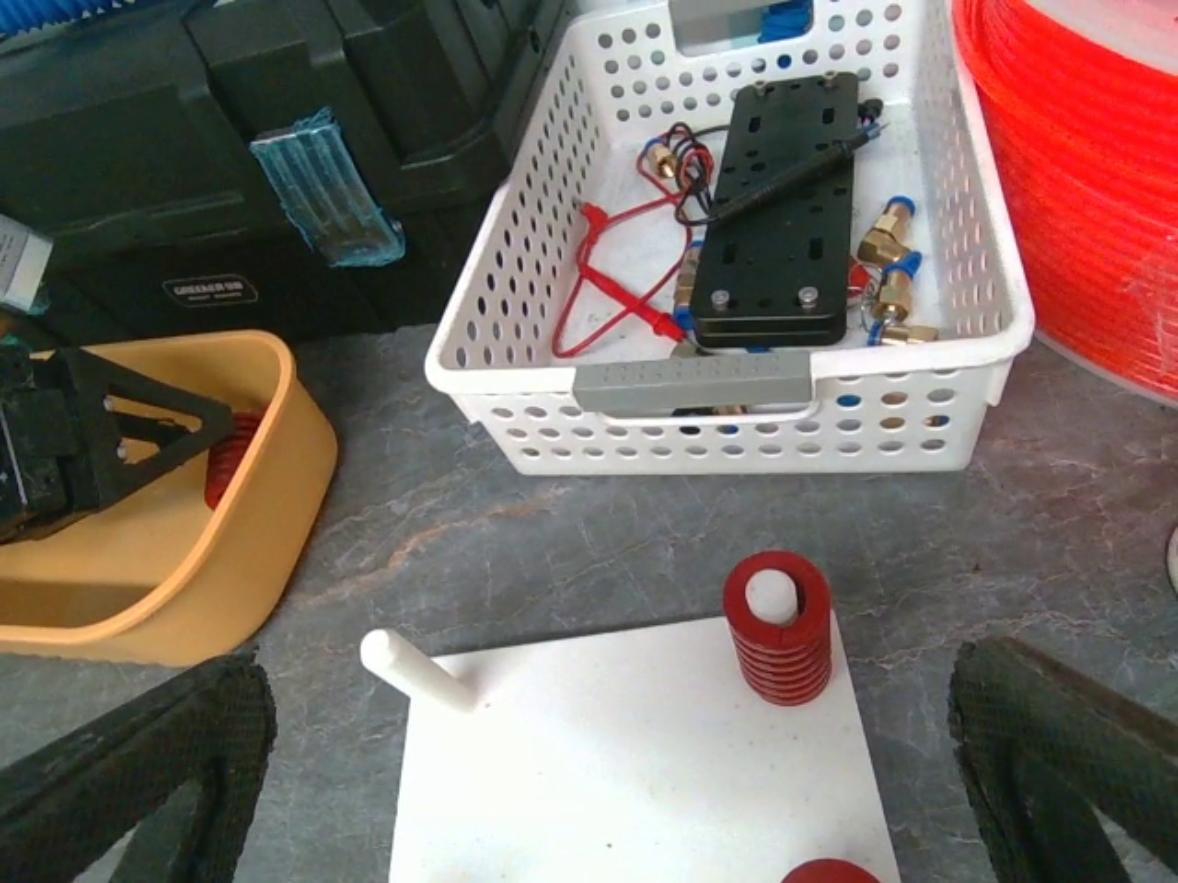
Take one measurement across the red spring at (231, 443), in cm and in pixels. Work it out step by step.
Actual span ≈ 4.9 cm
Edge pixels: (204, 497), (248, 412)
Span in pixels = sqrt((248 - 204)^2 + (497 - 412)^2) = 96 px
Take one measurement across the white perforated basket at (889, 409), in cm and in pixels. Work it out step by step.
Actual span ≈ 20.3 cm
Edge pixels: (478, 239), (1012, 234)
Span in pixels = sqrt((1012 - 478)^2 + (239 - 234)^2) = 534 px
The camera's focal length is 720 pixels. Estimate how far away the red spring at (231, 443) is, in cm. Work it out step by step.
Distance = focal length * actual span / span in pixels = 720 * 4.9 / 96 = 36.8 cm
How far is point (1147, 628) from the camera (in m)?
0.226
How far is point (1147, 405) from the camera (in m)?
0.269
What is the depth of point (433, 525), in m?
0.332
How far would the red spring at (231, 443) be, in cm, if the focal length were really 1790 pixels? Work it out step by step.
Distance = focal length * actual span / span in pixels = 1790 * 4.9 / 96 = 91.4 cm
